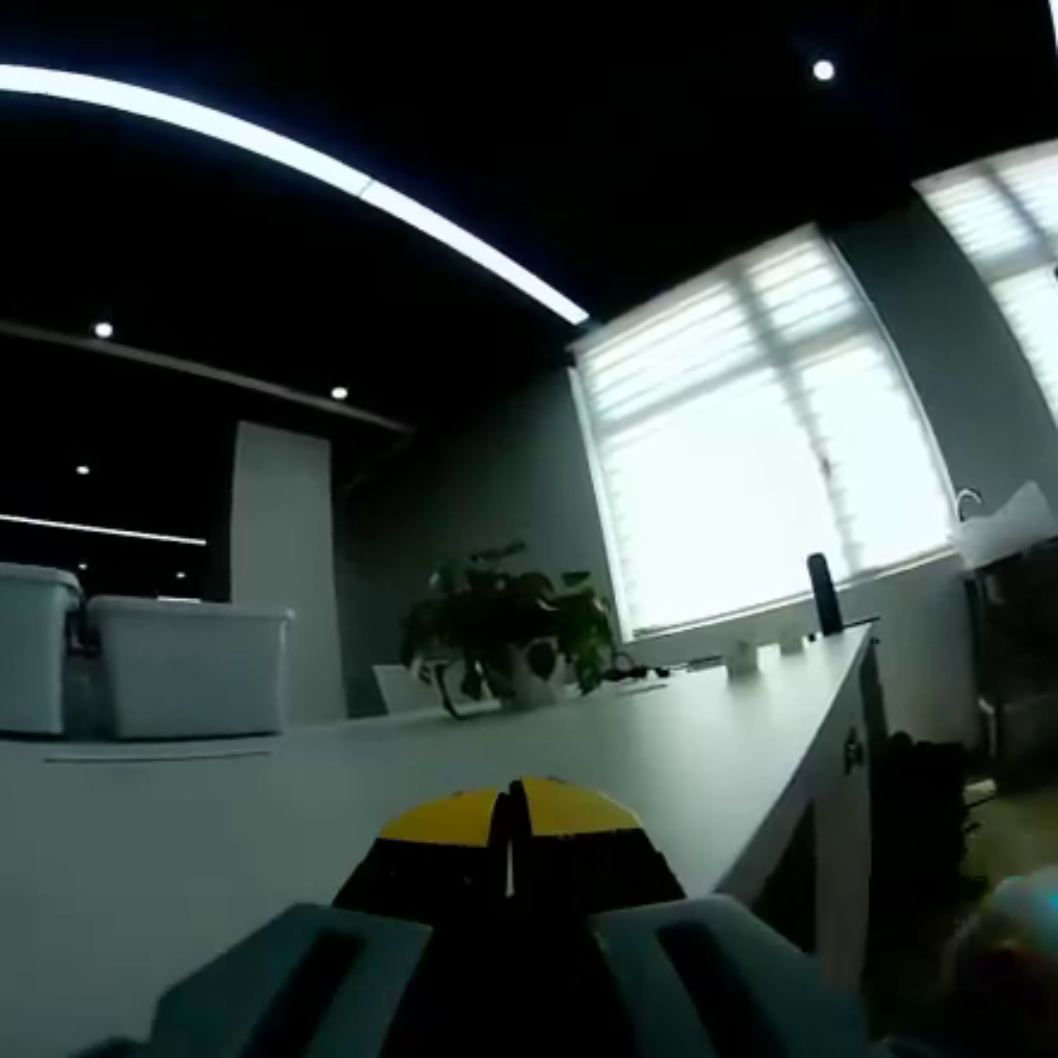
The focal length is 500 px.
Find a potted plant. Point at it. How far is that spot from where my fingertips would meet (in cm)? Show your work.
Where the fingertips would meet: at (500, 722), depth ≈ 12.4 cm
Potted plant: at (520, 625), depth ≈ 88.6 cm
Ahead = object depth - fingertip depth = 88.6 - 12.4 = 76.2 cm
Right of the fingertips ≈ 2.1 cm
Down from the fingertips ≈ 12.3 cm
Total distance = √(ahead² + right² + down²) = √(76.2² + 2.1² + 12.3²) = 77.2 cm
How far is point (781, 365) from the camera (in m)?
2.031
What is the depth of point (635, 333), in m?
2.577
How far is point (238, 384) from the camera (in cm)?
263.4
